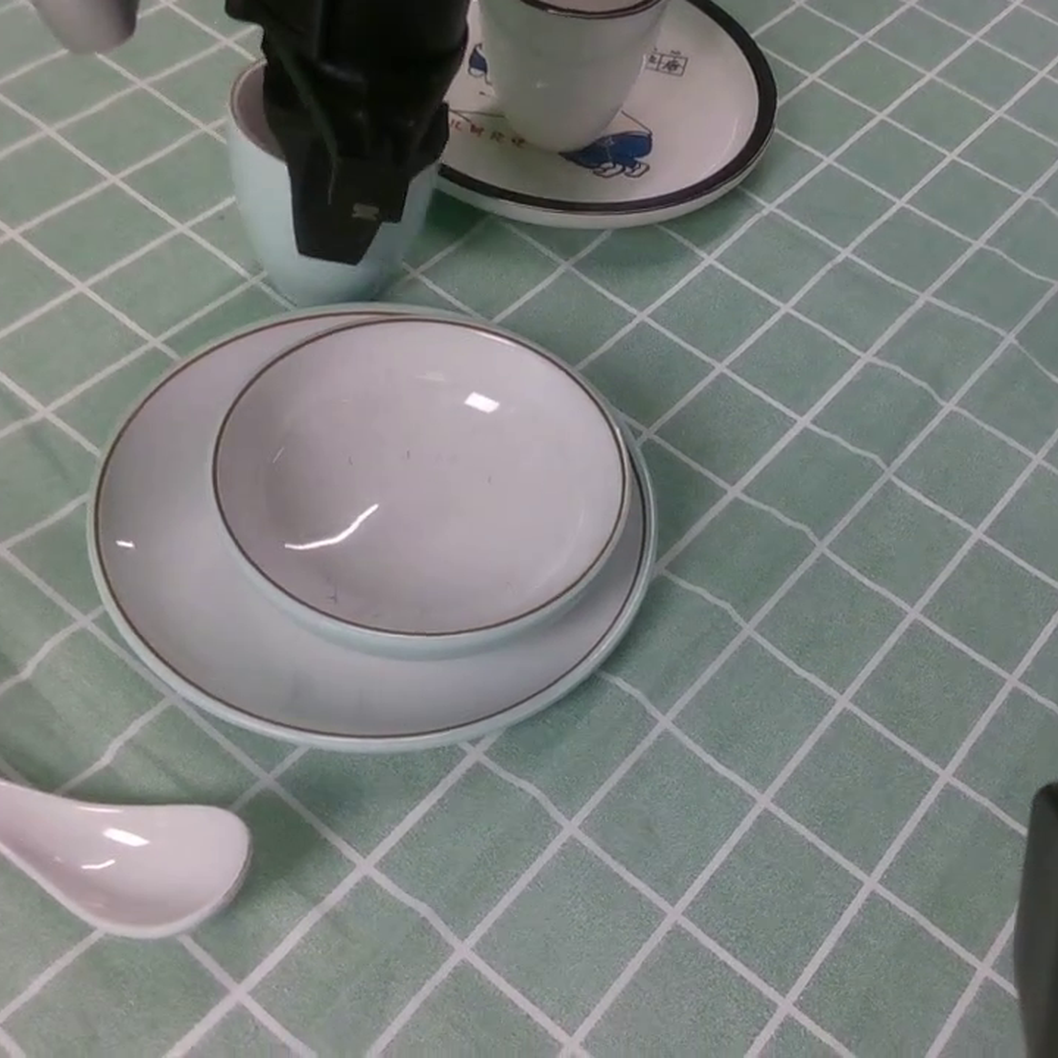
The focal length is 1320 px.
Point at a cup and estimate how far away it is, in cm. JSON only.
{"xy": [565, 46], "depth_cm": 51.4}
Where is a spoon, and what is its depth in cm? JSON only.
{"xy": [140, 864], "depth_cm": 36.3}
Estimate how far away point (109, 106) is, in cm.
55.9
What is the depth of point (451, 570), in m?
0.44
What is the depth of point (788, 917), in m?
0.39
